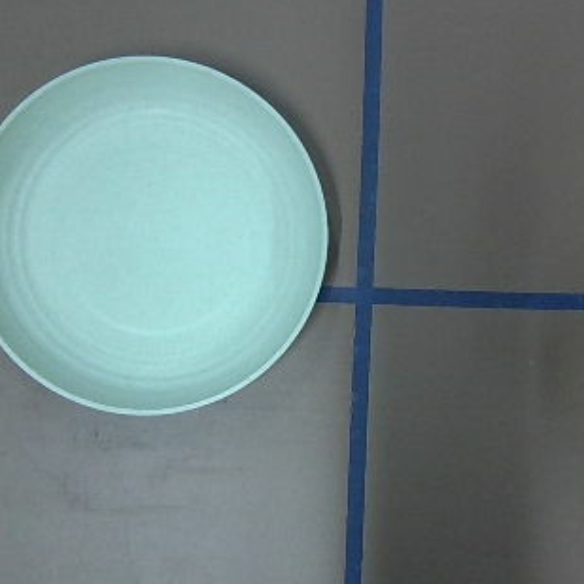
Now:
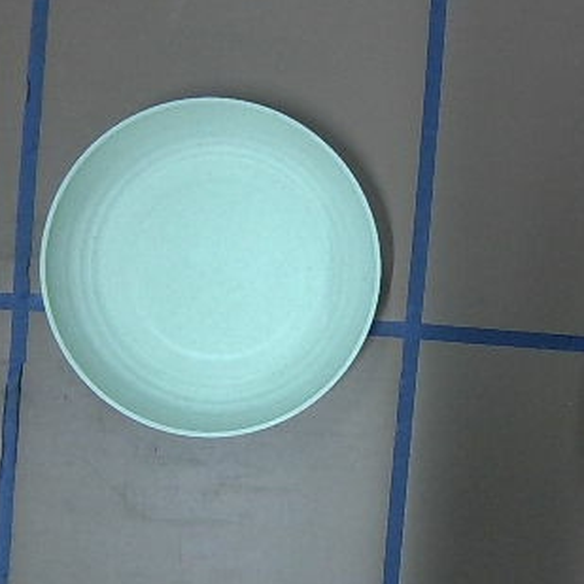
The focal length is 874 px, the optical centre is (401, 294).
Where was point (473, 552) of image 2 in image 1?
[438, 524]
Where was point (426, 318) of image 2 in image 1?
[377, 281]
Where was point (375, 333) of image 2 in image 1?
[324, 299]
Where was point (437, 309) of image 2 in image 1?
[388, 271]
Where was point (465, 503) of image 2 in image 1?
[428, 473]
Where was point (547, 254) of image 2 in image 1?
[499, 210]
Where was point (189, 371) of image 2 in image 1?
[130, 348]
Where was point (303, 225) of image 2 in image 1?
[244, 190]
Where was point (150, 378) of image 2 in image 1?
[87, 358]
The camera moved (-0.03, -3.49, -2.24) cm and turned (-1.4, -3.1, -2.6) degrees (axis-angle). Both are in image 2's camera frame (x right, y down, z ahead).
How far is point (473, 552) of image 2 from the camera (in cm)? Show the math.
Same point in image 1: (438, 524)
Lens distortion: small
With the camera's turn undone = (438, 524) rotated by (1.4, 3.1, 2.6) degrees = (475, 505)
Parallax in y = 505 - 552 = -47 px
Pixels from centre = 505 - 294 = 211 px
Depth = (focal length * move down - pixels from centre * move ahead) / parallax = (874 * (-3.49) - 211 * (-2.24)) / (-47) = (-3050.26 - (-472.64)) / (-47) = -2577.62 / (-47) = 54.8 cm
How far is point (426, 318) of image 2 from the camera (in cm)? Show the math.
Same point in image 1: (377, 281)
Lens distortion: small
With the camera's turn undone = (377, 281) rotated by (1.4, 3.1, 2.6) degrees = (425, 260)
Parallax in y = 260 - 318 = -58 px
Pixels from centre = 260 - 294 = -34 px
Depth = (focal length * move down - pixels from centre * move ahead) / parallax = (874 * (-3.49) - (-34) * (-2.24)) / (-58) = (-3050.26 - 76.16) / (-58) = -3126.42 / (-58) = 53.9 cm
